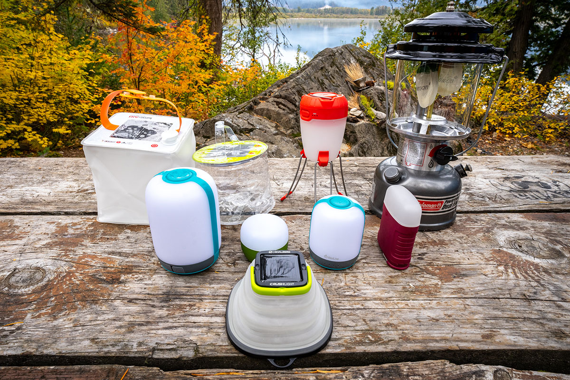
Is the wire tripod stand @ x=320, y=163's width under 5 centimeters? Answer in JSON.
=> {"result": false}
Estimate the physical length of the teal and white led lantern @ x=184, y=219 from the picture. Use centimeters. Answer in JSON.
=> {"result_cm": 13.0}
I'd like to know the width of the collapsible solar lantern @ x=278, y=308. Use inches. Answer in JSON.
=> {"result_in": 4.4}
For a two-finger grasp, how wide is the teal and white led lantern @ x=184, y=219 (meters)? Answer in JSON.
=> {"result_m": 0.085}
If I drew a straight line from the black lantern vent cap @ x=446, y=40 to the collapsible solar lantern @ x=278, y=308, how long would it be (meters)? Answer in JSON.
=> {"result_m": 0.432}
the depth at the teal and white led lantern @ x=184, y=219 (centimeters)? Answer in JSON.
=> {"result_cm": 45.8}
